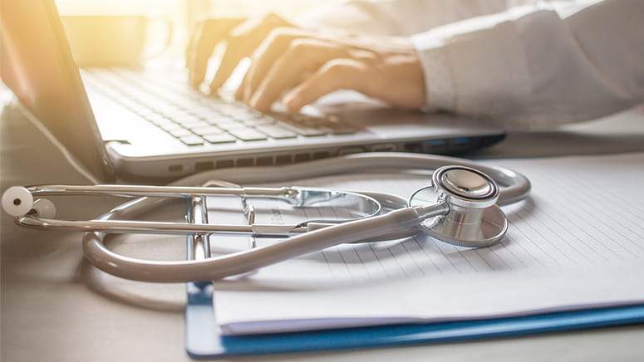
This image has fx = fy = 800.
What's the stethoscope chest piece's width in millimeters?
47

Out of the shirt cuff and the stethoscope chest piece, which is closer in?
stethoscope chest piece

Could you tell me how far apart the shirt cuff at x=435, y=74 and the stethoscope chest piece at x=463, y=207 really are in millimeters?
273

